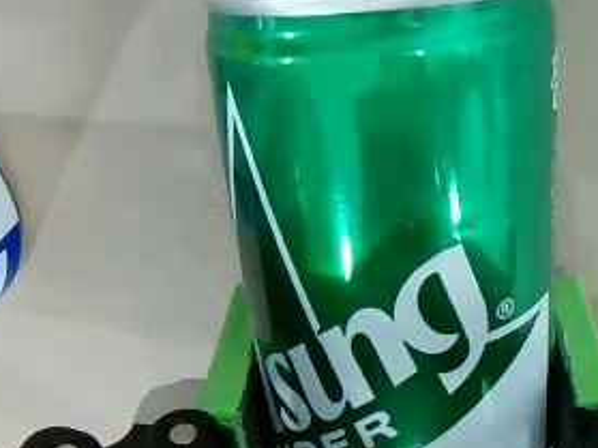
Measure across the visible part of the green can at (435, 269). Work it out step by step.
True span ≈ 4.6 cm
Opposite edges: (243, 276), (552, 266)
Span in the image = sqrt((552 - 243)^2 + (276 - 266)^2) = 309 px
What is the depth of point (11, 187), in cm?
16.2
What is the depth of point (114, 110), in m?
0.153
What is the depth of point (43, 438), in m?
0.097
